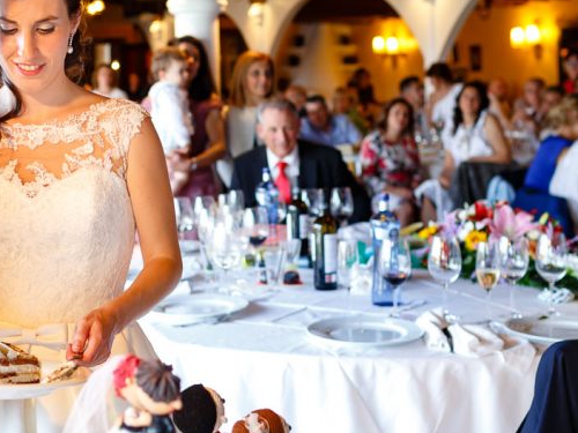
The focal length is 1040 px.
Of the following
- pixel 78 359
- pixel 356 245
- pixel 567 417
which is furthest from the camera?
pixel 356 245

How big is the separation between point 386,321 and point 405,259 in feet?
0.61

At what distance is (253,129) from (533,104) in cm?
540

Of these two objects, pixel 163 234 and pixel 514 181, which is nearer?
pixel 163 234

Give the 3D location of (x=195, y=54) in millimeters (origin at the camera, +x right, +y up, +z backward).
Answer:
(-578, 1007, -6387)

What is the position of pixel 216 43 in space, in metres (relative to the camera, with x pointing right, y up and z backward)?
(-0.54, 1.30, -7.73)

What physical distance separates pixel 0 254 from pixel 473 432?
1337 millimetres

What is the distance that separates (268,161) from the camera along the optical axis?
4.85 meters

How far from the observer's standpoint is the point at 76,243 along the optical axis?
2.11 meters

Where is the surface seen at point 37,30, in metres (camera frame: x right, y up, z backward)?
(-0.49, 0.36, -1.96)

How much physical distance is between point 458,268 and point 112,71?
6.13 m

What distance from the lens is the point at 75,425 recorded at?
3.89ft

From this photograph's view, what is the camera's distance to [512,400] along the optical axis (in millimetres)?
2748

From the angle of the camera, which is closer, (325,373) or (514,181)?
(325,373)

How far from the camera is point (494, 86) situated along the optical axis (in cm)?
1158

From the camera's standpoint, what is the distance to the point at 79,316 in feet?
7.03

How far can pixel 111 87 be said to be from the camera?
356 inches

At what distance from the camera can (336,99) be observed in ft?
46.2

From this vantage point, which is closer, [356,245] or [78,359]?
[78,359]

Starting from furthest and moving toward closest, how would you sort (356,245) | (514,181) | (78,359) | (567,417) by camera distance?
(514,181) > (356,245) > (567,417) > (78,359)

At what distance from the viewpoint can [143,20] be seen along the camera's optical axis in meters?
14.7

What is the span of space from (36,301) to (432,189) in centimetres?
668

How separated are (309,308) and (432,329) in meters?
0.54
